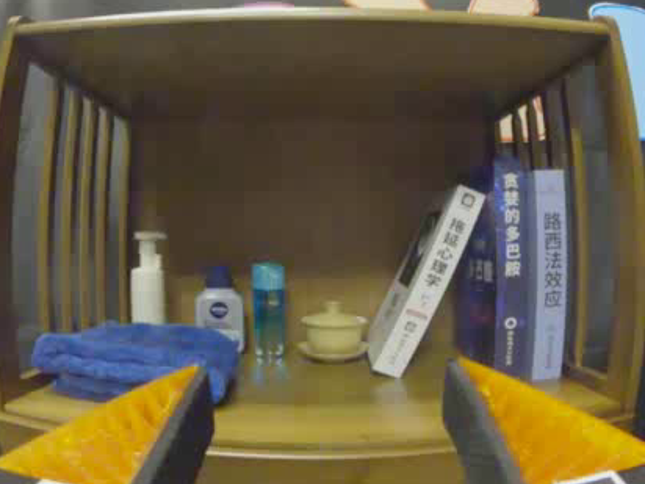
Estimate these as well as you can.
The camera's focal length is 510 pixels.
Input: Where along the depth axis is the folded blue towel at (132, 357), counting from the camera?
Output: The camera is 0.438 meters from the folded blue towel at (132, 357).
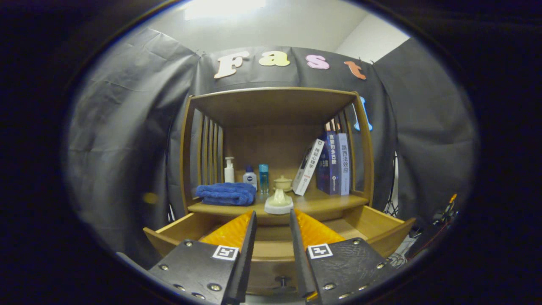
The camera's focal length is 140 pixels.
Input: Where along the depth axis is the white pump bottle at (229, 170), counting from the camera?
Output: The camera is 0.596 meters from the white pump bottle at (229, 170).
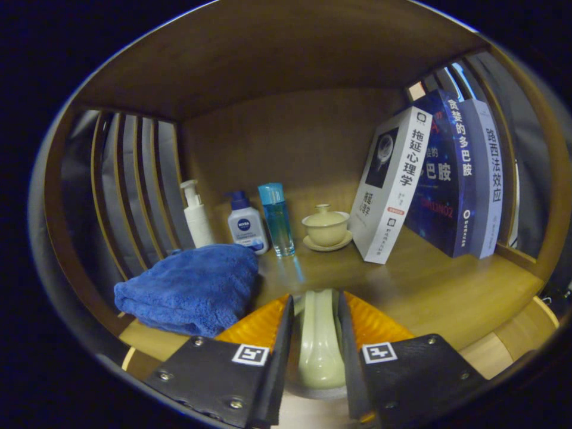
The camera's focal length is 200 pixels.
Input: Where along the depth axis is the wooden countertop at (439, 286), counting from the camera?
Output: The camera is 0.154 meters from the wooden countertop at (439, 286).
